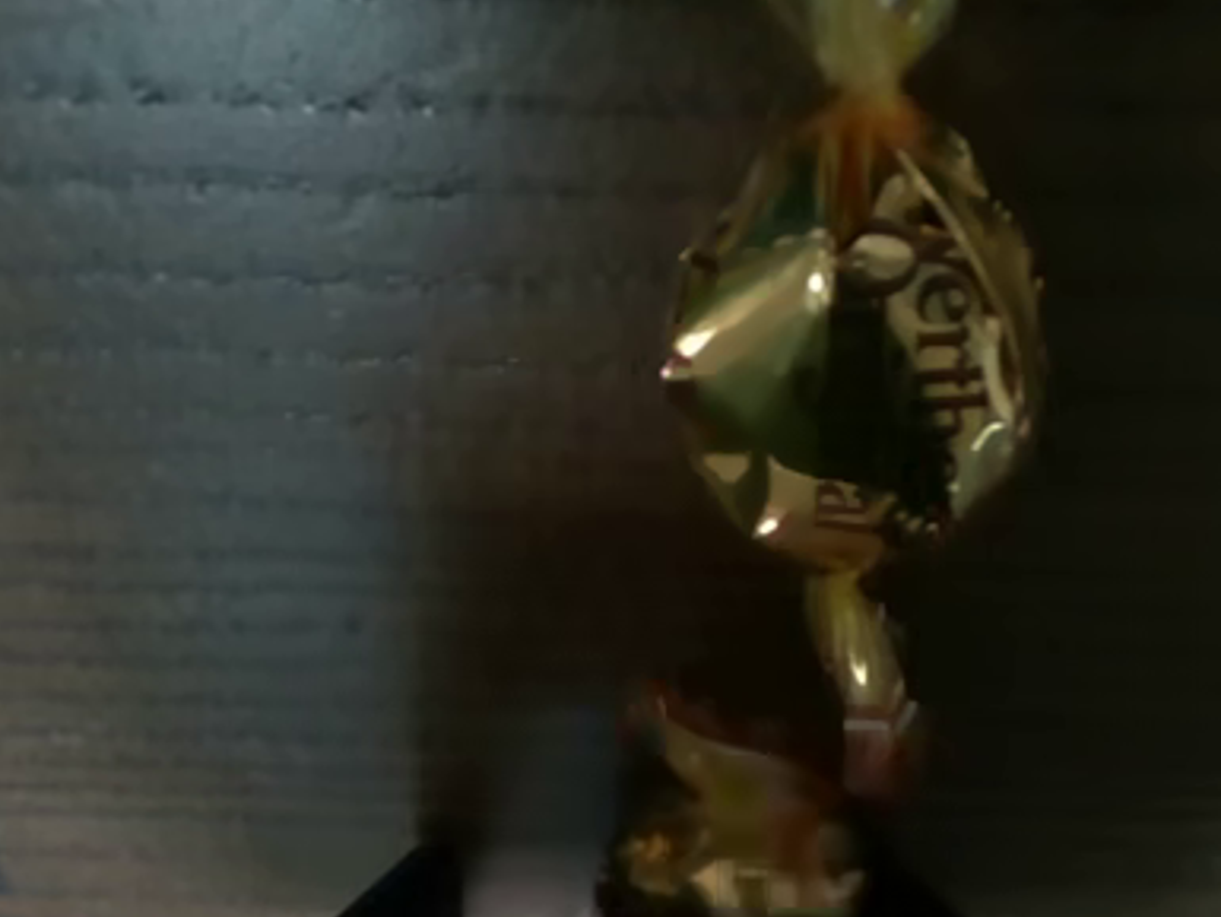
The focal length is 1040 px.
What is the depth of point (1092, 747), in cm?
8.5
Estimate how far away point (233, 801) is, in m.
0.089
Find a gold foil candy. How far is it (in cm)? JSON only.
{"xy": [851, 366], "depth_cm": 5.5}
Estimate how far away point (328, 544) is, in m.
0.076
